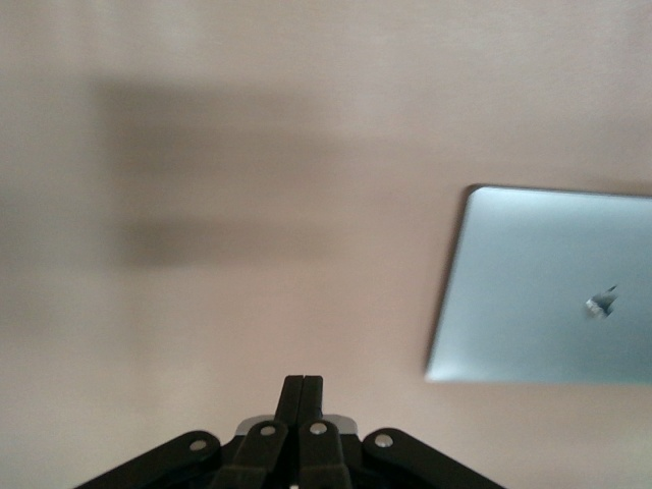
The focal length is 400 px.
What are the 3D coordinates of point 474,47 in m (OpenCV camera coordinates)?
(0.105, -0.147, 0.285)

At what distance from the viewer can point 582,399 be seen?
45.3 centimetres

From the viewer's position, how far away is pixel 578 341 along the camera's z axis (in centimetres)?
41.0

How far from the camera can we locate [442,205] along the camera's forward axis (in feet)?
1.107

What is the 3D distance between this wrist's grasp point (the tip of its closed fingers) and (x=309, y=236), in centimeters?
19.3

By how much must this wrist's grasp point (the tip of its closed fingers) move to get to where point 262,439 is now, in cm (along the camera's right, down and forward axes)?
(-0.9, -0.7, -5.1)

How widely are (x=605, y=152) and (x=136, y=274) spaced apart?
415 millimetres

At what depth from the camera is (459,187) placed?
331 millimetres

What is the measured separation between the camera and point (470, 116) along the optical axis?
1.004 feet

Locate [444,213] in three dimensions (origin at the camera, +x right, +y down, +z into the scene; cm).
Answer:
(10.0, -3.1, 34.1)

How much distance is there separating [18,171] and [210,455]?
310 mm

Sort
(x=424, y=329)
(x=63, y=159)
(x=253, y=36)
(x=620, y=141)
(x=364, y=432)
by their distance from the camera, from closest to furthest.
1. (x=253, y=36)
2. (x=63, y=159)
3. (x=620, y=141)
4. (x=424, y=329)
5. (x=364, y=432)

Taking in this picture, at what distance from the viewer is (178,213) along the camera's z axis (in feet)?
1.070

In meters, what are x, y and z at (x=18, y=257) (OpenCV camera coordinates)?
(-0.266, 0.007, 0.335)

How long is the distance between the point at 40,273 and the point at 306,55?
292 millimetres

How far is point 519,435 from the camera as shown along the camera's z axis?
1.552 feet

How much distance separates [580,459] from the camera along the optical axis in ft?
1.640

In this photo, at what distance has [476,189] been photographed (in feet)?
1.079

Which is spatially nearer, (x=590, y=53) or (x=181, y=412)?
(x=590, y=53)

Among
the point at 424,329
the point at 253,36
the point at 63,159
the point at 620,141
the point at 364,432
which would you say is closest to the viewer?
the point at 253,36

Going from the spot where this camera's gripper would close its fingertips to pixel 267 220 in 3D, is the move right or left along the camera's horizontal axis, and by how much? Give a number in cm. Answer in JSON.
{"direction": "left", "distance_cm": 4.2}

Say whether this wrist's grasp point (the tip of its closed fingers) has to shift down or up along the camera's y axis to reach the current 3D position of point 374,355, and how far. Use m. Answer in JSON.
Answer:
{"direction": "down", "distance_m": 0.046}

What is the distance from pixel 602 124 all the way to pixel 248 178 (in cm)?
28.9

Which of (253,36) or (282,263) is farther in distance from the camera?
(282,263)

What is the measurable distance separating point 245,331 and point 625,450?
1.648ft

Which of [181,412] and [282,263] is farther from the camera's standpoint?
[181,412]

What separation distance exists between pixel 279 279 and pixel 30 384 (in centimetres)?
28.1
